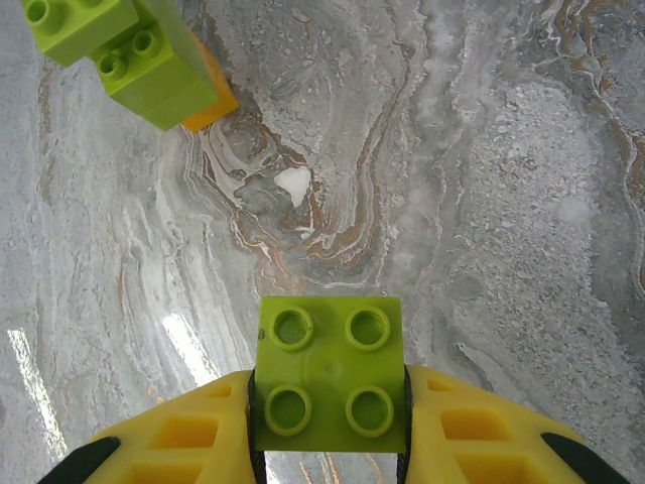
Who is nearer to the camera, point x=315, y=195 or point x=306, y=410? -> Point x=306, y=410
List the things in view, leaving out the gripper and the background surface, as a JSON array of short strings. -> ["lime-green toy brick with four studs", "stack of lime-green and orange toy bricks"]
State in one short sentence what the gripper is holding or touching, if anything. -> The gripper is holding a lime-green toy brick with four studs.
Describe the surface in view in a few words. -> Shiny grey marble-patterned surface with brown veins
